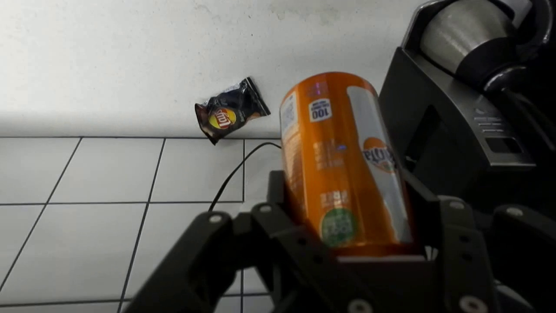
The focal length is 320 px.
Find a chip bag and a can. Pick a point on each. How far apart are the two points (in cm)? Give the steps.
Chip bag: pixel (230, 110), depth ≈ 72.3 cm
Can: pixel (334, 139), depth ≈ 14.0 cm
Difference in the image plane ≈ 16.6 cm
Depth difference = 72.3 − 14.0 = 58.3 cm
Total distance = √(difference in the image plane² + depth difference²) = √(16.6² + 58.3²) = 60.6 cm
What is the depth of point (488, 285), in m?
0.07
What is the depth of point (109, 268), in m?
0.57
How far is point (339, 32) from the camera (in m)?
0.64
